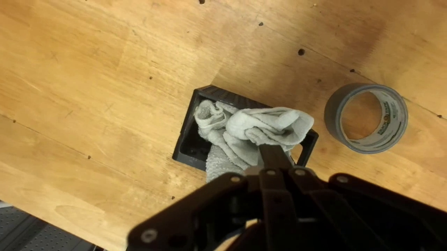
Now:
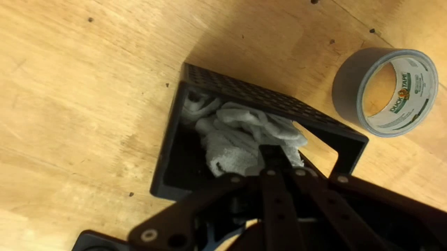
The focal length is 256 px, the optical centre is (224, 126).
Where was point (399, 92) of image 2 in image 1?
[384, 117]
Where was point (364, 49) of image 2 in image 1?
[346, 85]
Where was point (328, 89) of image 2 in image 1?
[321, 117]
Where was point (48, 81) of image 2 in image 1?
[123, 116]
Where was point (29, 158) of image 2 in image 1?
[109, 168]
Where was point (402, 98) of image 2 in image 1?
[386, 122]
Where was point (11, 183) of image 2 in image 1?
[97, 185]
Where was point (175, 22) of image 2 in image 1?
[202, 75]
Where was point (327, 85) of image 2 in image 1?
[320, 114]
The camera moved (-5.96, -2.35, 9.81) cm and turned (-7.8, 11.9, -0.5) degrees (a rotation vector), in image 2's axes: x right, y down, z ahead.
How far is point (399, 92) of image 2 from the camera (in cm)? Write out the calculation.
In image 1: (384, 117)
Lens distortion: small
Corrected for the turn = (384, 117) rotated by (7.8, -11.9, 0.5) degrees = (319, 85)
Parallax in x = 319 - 399 = -80 px
Pixels from centre = 319 - 224 = 95 px
Depth = (focal length * move right - pixels from centre * move ahead) / parallax = (256 * (-5.96) - 95 * 9.81) / (-80) = (-1525.76 - 931.95) / (-80) = -2457.71 / (-80) = 30.7 cm
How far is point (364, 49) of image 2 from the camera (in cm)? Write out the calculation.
In image 1: (346, 85)
Lens distortion: small
Corrected for the turn = (346, 85) rotated by (7.8, -11.9, 0.5) degrees = (289, 53)
Parallax in x = 289 - 364 = -75 px
Pixels from centre = 289 - 224 = 65 px
Depth = (focal length * move right - pixels from centre * move ahead) / parallax = (256 * (-5.96) - 65 * 9.81) / (-75) = (-1525.76 - 637.65) / (-75) = -2163.41 / (-75) = 28.8 cm
